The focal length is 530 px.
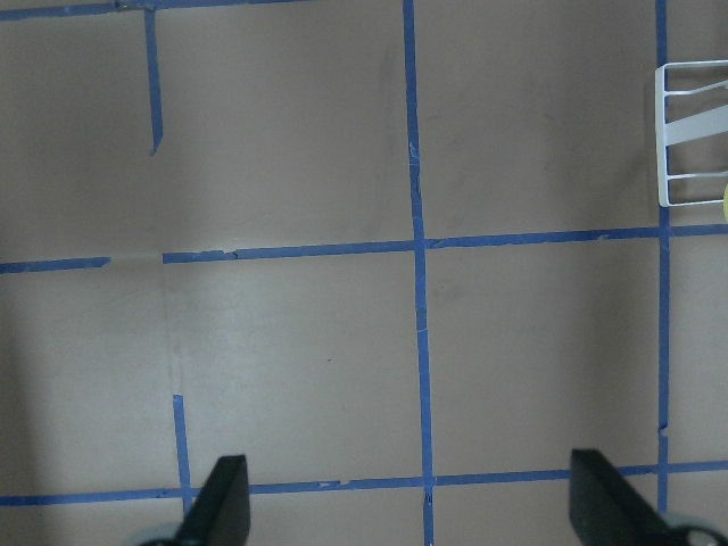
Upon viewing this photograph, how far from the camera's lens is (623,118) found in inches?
19.64

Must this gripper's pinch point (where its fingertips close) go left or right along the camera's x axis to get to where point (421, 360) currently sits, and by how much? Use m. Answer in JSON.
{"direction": "right", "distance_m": 0.044}

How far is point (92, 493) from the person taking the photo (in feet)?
1.78

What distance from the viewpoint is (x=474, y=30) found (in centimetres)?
48.9

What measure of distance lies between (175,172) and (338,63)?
7.31 inches

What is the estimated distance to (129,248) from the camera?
1.689 feet

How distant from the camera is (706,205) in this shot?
50.8cm

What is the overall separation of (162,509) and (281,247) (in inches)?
11.75

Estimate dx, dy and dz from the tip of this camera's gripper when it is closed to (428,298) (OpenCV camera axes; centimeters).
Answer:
(5.0, -3.4, 35.9)

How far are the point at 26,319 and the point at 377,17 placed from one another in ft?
1.47

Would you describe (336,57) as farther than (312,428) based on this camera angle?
No

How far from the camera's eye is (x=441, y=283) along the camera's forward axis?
517 millimetres

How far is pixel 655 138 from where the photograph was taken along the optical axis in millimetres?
500

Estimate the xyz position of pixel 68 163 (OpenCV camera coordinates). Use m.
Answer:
(-0.284, -0.107, 0.506)

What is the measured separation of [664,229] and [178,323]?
48.4cm

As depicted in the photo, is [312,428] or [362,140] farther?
[312,428]

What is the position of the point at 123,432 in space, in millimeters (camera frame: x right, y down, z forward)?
(-245, 161, 535)

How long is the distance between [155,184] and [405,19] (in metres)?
0.28

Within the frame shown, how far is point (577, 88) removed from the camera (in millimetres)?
496

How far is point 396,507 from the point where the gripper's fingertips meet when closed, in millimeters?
425

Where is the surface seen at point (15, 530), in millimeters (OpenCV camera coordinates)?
(-365, 267, 547)

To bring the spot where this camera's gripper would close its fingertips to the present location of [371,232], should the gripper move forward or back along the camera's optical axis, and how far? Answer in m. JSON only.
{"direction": "forward", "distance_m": 0.351}

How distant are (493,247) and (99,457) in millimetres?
450

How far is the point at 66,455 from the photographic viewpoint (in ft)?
1.77
